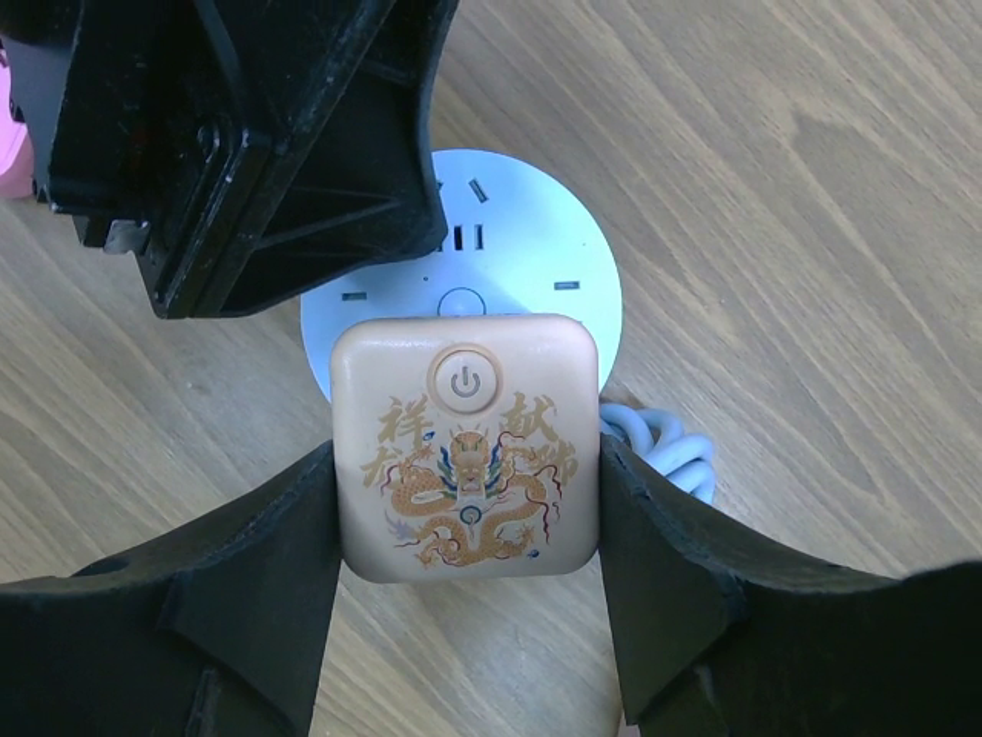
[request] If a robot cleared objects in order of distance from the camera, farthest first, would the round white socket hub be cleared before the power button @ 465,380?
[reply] yes
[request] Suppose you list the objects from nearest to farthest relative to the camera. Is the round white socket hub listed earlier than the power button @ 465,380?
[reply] no
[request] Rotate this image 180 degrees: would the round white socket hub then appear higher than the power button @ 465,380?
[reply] no
